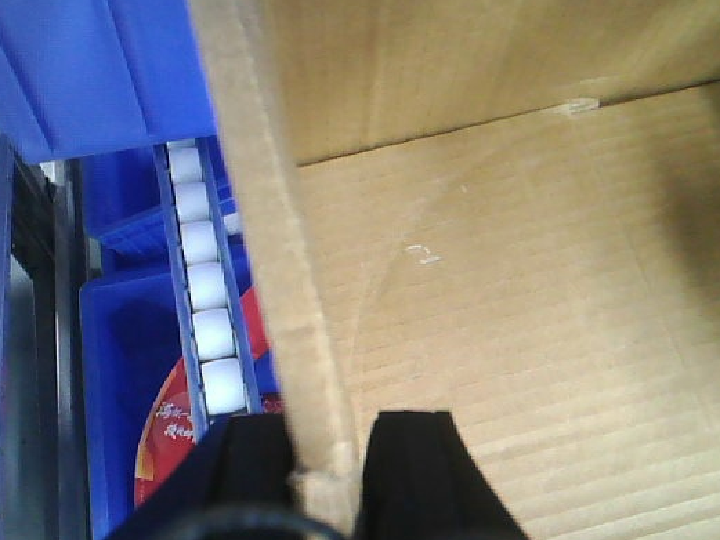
Which is the closer of the two, pixel (29, 29) or pixel (239, 207)?
Answer:
pixel (239, 207)
Compare the depth of pixel (390, 485) and pixel (505, 310); which is closer to the camera?
Answer:
pixel (390, 485)
Which one's further back, pixel (286, 111) or pixel (344, 441)?
Answer:
pixel (286, 111)
need distance pixel (29, 29) to pixel (390, 485)
Answer:
0.435 m
Along the viewing direction, how far away is pixel (423, 84)?
Answer:
0.283 m
